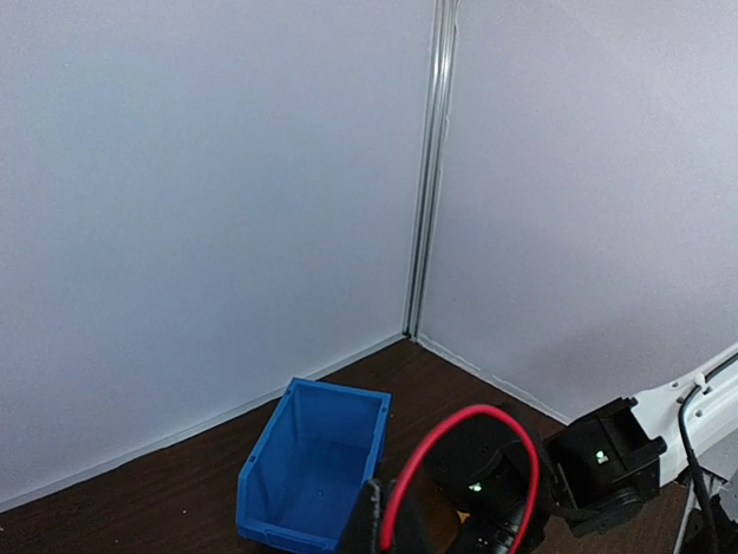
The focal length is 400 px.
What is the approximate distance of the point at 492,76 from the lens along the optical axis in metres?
0.682

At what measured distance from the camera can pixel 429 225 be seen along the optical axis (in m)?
0.870

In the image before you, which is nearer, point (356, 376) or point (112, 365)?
point (112, 365)

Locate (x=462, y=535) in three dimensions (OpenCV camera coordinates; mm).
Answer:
(65, 181, 233)

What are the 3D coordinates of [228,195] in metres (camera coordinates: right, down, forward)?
(-0.205, -0.120, 0.550)

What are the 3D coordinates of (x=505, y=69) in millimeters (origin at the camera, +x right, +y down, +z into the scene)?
(257, -398, 659)

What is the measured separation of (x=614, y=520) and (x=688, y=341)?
492 millimetres

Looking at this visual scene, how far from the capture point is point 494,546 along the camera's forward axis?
0.217 metres

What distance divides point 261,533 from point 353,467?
198 millimetres

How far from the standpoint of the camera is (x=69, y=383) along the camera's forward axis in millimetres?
441

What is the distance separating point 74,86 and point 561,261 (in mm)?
796

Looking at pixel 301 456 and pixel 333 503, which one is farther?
pixel 301 456

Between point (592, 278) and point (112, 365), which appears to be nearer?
point (112, 365)

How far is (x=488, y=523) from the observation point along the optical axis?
22.9 centimetres

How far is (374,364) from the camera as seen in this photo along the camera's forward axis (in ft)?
2.690

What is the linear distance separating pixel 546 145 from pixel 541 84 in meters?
0.115

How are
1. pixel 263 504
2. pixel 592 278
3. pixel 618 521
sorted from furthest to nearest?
1. pixel 592 278
2. pixel 263 504
3. pixel 618 521

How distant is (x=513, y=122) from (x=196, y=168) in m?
0.554

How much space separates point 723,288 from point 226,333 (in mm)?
815

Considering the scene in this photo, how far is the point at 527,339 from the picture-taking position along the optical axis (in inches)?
29.78

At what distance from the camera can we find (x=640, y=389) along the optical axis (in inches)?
23.18

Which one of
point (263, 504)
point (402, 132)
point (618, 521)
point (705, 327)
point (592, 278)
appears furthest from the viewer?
point (402, 132)

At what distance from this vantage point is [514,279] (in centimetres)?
75.4
